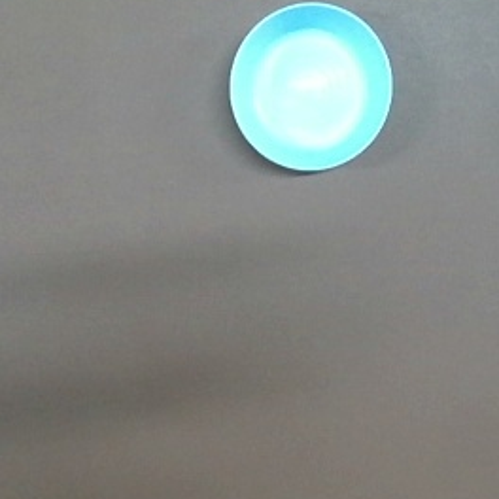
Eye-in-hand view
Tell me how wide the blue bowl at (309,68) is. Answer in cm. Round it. 12
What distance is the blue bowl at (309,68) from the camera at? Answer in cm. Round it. 57
